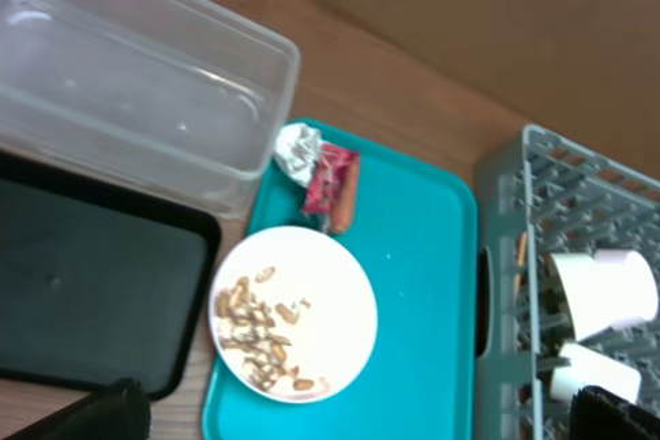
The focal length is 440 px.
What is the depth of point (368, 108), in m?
0.642
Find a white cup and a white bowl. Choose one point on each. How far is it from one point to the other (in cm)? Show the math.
White cup: at (607, 304), depth ≈ 53.0 cm
White bowl: at (319, 277), depth ≈ 50.2 cm
Difference across the image ≈ 34.5 cm
Depth difference = 53.0 − 50.2 = 2.8 cm
Distance = √(difference across the image² + depth difference²) = √(34.5² + 2.8²) = 34.6 cm
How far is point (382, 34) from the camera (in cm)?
70.6
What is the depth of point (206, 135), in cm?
51.9
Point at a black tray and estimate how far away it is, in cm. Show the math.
Position in the image: (70, 259)
Opposite edges: (44, 382), (74, 174)
Size in pixels = √((74 − 44)² + (382 − 174)²) = 210 px
Physical size ≈ 19.4 cm
Distance from the camera = focal length × physical size ÷ size in pixels = 440 × 19.4 ÷ 210 = 40.6 cm
